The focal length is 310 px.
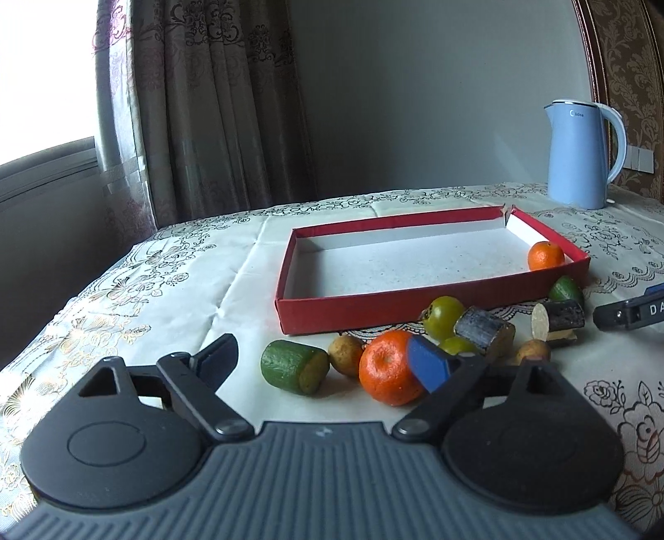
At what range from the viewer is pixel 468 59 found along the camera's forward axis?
0.881 meters

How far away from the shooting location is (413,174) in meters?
1.167

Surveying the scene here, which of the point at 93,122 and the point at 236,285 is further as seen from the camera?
the point at 93,122

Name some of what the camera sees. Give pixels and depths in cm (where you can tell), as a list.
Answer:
- light blue kettle (581, 154)
- small brown fruit (345, 360): 18.8 cm
- red tray (353, 305): 23.0 cm

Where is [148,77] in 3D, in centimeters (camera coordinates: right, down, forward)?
(-42.7, -45.5, 56.6)

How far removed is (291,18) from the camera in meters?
1.070

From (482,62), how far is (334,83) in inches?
24.23

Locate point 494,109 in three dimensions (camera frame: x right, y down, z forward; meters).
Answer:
(0.632, -0.566, 0.916)

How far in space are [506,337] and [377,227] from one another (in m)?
0.246

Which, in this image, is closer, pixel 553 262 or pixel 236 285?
pixel 553 262

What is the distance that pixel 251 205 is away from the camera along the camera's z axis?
38.80 inches

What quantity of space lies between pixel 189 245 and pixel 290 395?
40.1 cm

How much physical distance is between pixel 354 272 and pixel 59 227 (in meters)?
0.751

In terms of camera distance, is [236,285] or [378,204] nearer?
[236,285]

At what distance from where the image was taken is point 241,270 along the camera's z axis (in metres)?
0.377

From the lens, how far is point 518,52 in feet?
2.525

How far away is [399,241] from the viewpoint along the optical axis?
0.392 m

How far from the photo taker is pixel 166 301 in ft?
1.056
